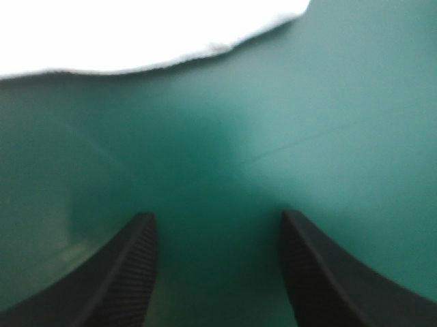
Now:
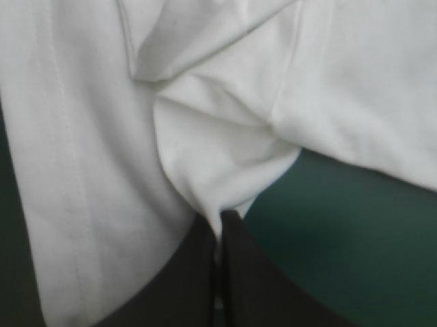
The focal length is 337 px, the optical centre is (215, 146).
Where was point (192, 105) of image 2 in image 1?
out of view
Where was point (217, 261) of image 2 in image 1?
on the gripper
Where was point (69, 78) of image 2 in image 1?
out of view
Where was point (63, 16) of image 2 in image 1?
out of view
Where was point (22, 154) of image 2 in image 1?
out of view
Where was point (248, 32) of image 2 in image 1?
out of view
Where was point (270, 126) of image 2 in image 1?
out of view
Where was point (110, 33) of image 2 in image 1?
out of view
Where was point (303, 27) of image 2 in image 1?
out of view
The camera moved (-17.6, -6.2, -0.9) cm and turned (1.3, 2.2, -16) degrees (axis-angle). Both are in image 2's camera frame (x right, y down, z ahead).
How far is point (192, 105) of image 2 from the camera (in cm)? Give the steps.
Match in image 1: out of view, so can't triangulate
Depth by eye ≈ 11.3 cm
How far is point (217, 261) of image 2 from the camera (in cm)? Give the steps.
Match in image 1: it moves with the camera, so can't triangulate
Depth by eye ≈ 10.6 cm
